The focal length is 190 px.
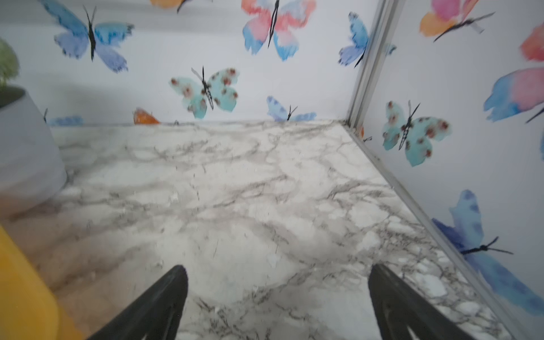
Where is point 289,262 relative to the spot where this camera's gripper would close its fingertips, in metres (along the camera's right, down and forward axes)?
(0.018, 0.050, 0.126)

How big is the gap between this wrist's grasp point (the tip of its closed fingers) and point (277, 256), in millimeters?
139

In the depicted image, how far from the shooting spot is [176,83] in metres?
0.423

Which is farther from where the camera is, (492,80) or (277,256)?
(492,80)

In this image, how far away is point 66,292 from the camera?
18.8 cm

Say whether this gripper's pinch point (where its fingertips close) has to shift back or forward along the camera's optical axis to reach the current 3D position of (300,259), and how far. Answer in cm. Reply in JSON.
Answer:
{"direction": "forward", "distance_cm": 12.9}

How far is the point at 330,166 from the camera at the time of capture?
1.173ft

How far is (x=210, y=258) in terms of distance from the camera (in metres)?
0.220

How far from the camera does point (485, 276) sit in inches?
9.96

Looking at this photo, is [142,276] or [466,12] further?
[466,12]

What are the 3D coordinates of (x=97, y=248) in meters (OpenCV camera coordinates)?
(-0.206, 0.087, 0.223)

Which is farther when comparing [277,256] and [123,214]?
[123,214]

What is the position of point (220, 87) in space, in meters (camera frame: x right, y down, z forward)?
(-0.122, -0.175, 0.438)

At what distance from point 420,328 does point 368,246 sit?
0.627ft

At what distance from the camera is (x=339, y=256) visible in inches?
9.02

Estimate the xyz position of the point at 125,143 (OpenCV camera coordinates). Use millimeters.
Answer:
(-296, -46, 380)

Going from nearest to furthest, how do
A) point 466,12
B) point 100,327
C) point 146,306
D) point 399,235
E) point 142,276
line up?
point 146,306 < point 100,327 < point 142,276 < point 399,235 < point 466,12

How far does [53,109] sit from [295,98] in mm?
548

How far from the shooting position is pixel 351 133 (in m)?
0.458

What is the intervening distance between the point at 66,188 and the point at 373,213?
457 millimetres

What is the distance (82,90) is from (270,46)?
1.362 feet

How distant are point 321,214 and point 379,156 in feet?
0.855

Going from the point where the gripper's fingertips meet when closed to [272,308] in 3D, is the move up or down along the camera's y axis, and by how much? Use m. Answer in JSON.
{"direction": "down", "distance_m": 0.077}

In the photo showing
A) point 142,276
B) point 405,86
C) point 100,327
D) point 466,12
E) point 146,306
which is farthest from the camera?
point 405,86

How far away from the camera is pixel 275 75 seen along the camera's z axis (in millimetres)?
436

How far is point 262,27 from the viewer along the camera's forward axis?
1.257 ft

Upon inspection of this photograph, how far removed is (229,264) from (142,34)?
428mm
